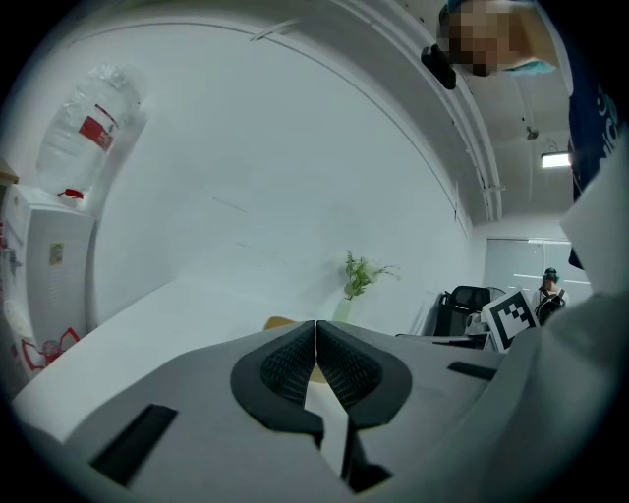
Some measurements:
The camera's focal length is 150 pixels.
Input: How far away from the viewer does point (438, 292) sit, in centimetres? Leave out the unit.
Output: 128.8
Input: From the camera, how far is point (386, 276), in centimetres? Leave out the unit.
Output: 83.2
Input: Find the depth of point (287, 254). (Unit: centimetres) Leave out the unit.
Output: 56.5
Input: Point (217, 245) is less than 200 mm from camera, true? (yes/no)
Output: No.
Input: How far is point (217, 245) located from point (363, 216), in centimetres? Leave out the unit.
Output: 65.6
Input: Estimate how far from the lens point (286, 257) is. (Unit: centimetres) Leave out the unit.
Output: 56.5
